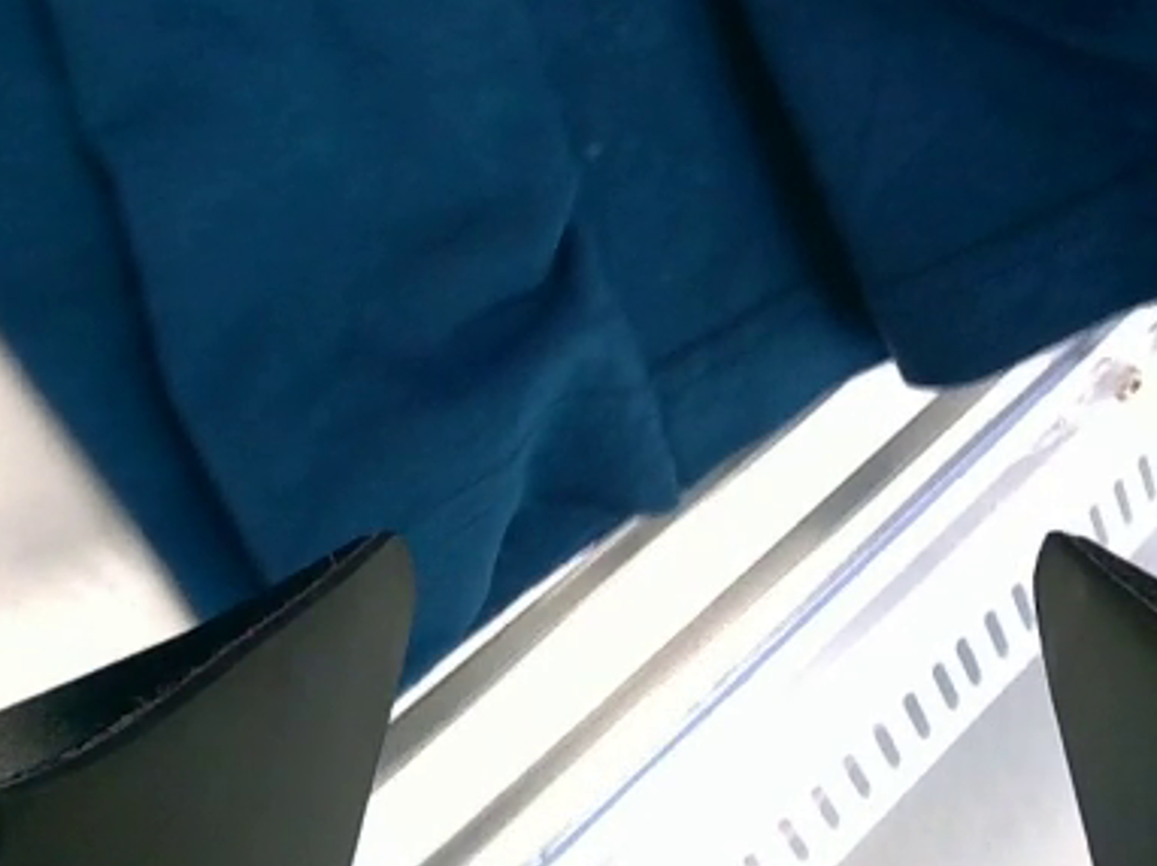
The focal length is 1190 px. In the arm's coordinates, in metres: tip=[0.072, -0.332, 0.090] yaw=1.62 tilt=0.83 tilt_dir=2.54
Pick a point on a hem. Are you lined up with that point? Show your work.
Hem: at (625, 504)
Spot straight below the gripper: (527, 455)
Offset right in the picture ≈ 0.022 m
Offset up in the picture ≈ -0.015 m
Picture right, in the arm's axes = (cos(yaw), sin(yaw)) = (cos(1.62), sin(1.62)) = (-0.049, 0.999)
Picture up, in the arm's axes = (-sin(yaw), cos(yaw)) = (-0.999, -0.049)
Move = offset right * picture right + offset up * picture up = 0.022 * (-0.049, 0.999) + (-0.015) * (-0.999, -0.049) = (0.014, 0.023) m
New position = tip + move = (0.072, -0.332) + (0.014, 0.023) = (0.086, -0.309) m
Distance to move = sqrt(0.014^2 + 0.023^2) = 0.027 m
Lined up (within 0.02 m)? 0.027 >= 0.02, so no
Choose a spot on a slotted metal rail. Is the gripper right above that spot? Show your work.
Slotted metal rail: at (752, 710)
Spot straight below the gripper: (527, 455)
Offset right in the picture ≈ 0.061 m
Offset up in the picture ≈ -0.075 m
Picture right, in the arm's axes = (cos(yaw), sin(yaw)) = (cos(1.62), sin(1.62)) = (-0.049, 0.999)
Picture up, in the arm's axes = (-sin(yaw), cos(yaw)) = (-0.999, -0.049)
Move = offset right * picture right + offset up * picture up = 0.061 * (-0.049, 0.999) + (-0.075) * (-0.999, -0.049) = (0.072, 0.065) m
New position = tip + move = (0.072, -0.332) + (0.072, 0.065) = (0.144, -0.267) m
Distance to move = sqrt(0.072^2 + 0.065^2) = 0.097 m
Lined up (within 0.02 m)? 0.097 >= 0.02, so no
